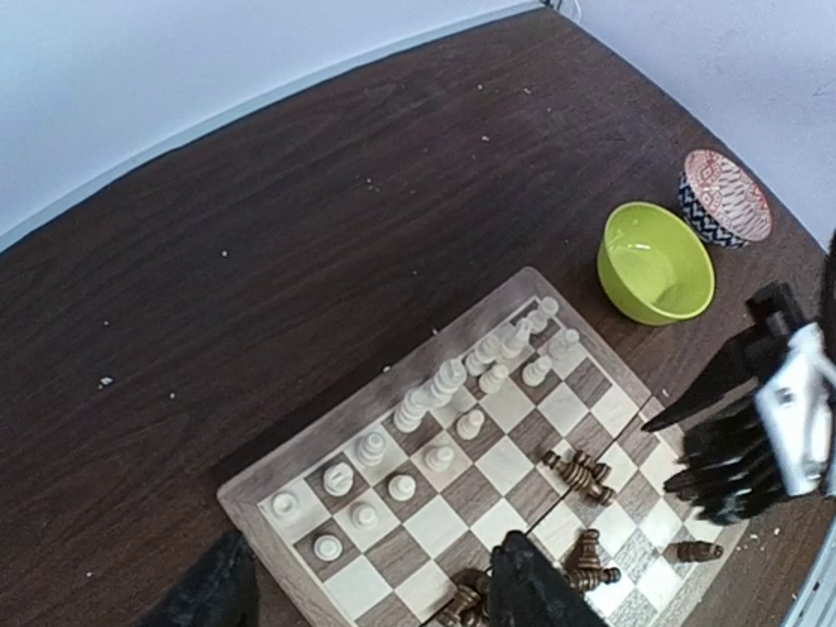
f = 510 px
range to the lime-green bowl at <658, 276> from gripper tips - 42 cm.
the square wooden chessboard at <383, 591> along-axis offset from the fingertips - 11 cm.
offset from gripper axis to the square wooden chessboard at <383, 591> - Right 1 cm; down 19 cm.
